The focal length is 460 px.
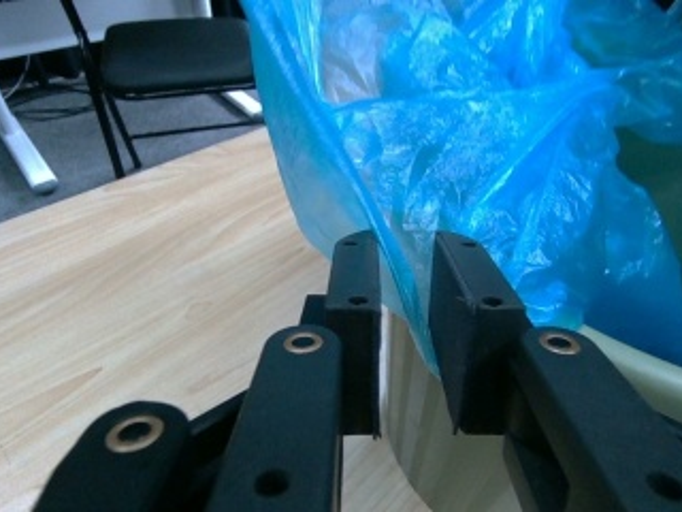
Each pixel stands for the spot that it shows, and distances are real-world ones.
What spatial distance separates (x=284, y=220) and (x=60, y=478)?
385mm

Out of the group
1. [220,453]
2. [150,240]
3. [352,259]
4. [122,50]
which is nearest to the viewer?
[220,453]

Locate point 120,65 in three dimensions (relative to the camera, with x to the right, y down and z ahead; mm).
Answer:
(-497, -431, 1064)

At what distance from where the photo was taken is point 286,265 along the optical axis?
15.33 inches

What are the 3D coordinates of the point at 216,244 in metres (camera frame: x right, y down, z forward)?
(-0.107, -0.010, 0.405)

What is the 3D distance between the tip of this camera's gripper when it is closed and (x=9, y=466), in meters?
0.28

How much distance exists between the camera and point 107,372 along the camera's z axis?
31.4 centimetres

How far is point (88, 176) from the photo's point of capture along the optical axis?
1496 mm

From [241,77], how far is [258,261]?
82.2cm

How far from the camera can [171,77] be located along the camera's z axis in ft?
3.42

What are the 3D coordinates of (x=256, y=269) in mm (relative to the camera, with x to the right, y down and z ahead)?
(-69, 11, 384)

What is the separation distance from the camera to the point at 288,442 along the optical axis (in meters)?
0.05

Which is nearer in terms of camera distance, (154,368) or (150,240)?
(154,368)

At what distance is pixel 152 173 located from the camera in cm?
47.7

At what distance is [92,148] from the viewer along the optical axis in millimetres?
1614

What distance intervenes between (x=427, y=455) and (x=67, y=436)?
0.703 feet

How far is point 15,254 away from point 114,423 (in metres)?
0.41

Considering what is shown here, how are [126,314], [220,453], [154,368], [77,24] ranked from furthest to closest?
[77,24], [126,314], [154,368], [220,453]

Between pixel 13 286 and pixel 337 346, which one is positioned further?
pixel 13 286

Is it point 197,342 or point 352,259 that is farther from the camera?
point 197,342

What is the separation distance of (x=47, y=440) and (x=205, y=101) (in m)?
1.72

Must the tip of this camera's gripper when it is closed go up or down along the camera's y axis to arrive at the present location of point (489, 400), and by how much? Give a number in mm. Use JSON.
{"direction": "down", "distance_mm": 18}

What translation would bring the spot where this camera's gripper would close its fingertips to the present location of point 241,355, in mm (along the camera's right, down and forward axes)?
(-84, 62, 213)

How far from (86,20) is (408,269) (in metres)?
1.85

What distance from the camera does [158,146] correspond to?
5.317 feet

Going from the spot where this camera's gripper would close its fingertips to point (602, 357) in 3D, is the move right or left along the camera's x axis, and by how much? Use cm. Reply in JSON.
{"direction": "right", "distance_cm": 2.4}

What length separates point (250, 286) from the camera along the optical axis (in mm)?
372
